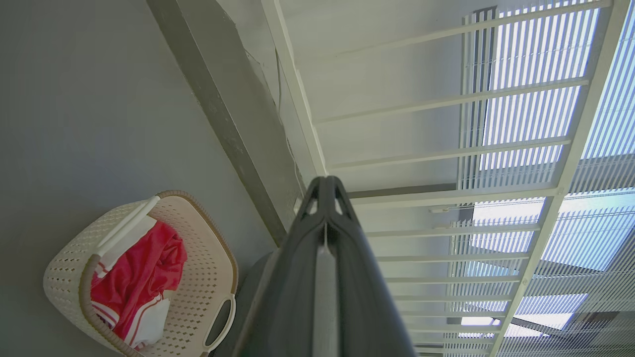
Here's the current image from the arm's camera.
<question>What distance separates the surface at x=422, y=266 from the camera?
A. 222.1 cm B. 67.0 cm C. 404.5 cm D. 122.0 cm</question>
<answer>D</answer>
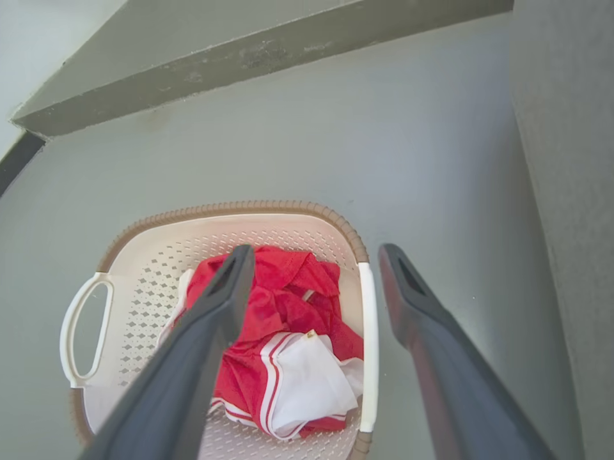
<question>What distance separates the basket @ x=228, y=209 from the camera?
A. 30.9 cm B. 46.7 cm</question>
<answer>A</answer>
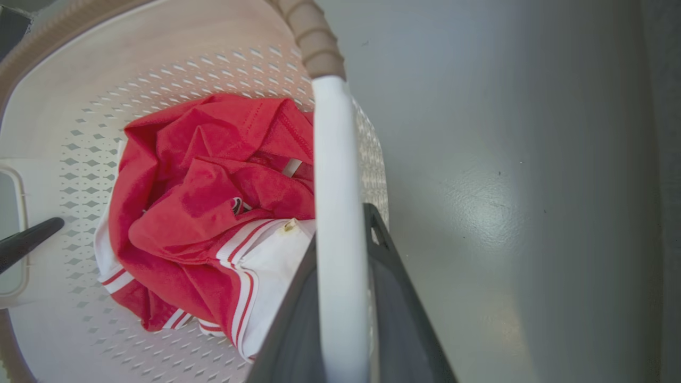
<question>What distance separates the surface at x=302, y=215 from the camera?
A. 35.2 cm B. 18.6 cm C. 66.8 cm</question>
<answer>B</answer>
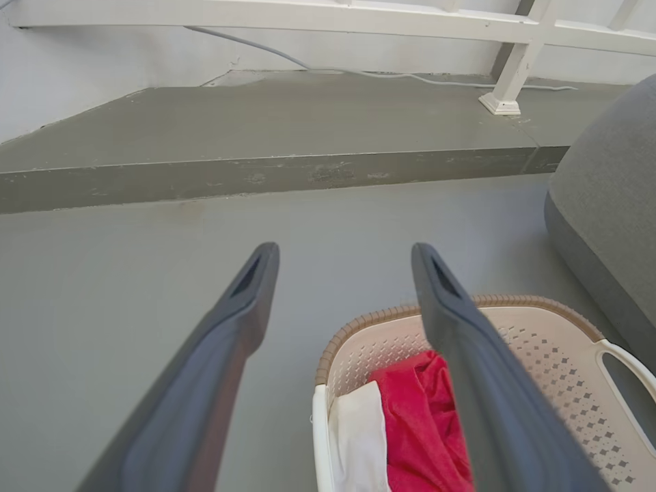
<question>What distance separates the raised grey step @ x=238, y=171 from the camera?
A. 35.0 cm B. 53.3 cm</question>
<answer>B</answer>
